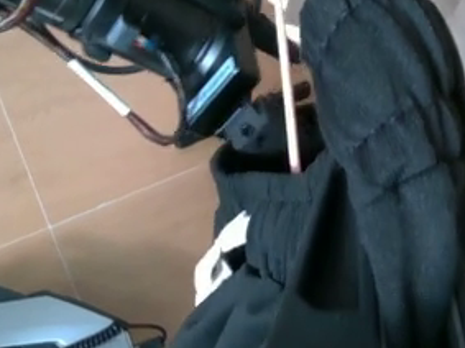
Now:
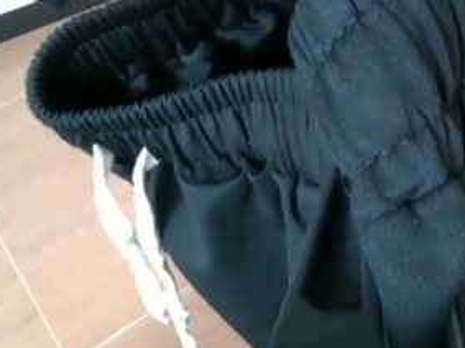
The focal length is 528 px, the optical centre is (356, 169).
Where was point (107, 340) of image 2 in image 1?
[88, 211]
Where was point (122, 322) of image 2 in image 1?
[105, 197]
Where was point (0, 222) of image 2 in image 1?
[1, 81]
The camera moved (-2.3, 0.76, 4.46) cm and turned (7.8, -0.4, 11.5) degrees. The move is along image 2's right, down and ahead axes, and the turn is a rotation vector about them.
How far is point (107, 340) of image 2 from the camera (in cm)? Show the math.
Same point in image 1: (88, 211)
Lens distortion: small
With the camera's turn undone = (88, 211) rotated by (-7.8, 0.4, -11.5) degrees = (107, 338)
Shift in y = 338 - 340 = -2 px, too small to triangulate
Depth ≈ 116.8 cm
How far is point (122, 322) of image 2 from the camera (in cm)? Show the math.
Same point in image 1: (105, 197)
Lens distortion: small
With the camera's turn undone = (105, 197) rotated by (-7.8, 0.4, -11.5) degrees = (122, 320)
Shift in y = 320 - 322 = -2 px, too small to triangulate
Depth ≈ 119.9 cm
